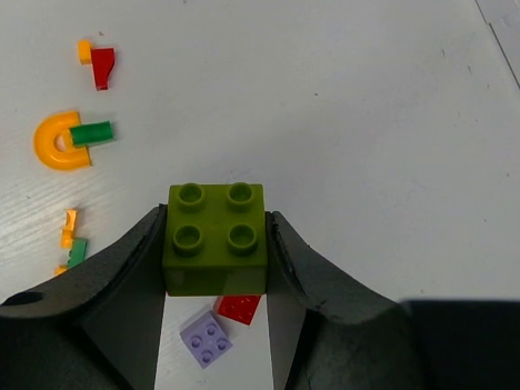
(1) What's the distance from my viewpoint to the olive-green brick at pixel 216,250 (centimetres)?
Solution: Roughly 13 centimetres.
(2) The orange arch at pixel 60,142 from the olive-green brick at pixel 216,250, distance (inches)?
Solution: Roughly 11 inches.
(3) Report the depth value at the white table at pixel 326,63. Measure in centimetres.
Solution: Roughly 43 centimetres.
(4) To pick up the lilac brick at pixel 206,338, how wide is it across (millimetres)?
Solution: Roughly 33 millimetres.
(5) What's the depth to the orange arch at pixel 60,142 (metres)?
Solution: Roughly 0.36 metres.
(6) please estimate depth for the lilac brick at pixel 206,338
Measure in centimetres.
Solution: Roughly 36 centimetres.
